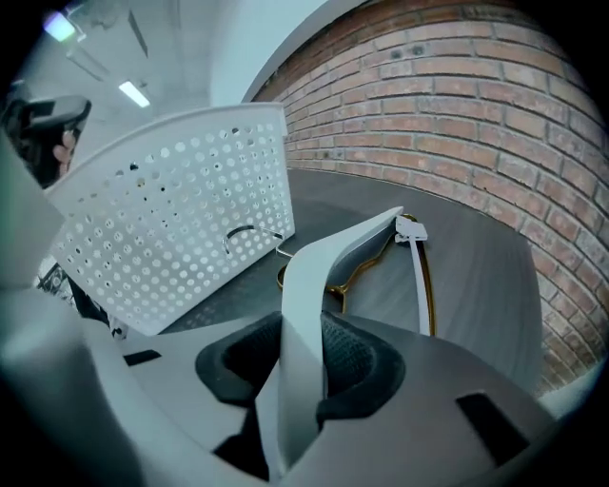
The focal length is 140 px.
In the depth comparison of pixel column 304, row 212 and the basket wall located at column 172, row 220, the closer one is the basket wall located at column 172, row 220.
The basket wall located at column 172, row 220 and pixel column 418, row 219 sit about 41.6 centimeters from each other.
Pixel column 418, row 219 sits 26.3 centimeters from the camera.
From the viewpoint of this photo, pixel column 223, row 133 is 12.4 centimeters away.
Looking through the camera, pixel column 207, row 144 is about 11.8 centimeters away.
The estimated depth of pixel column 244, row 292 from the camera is 19.0 centimeters.
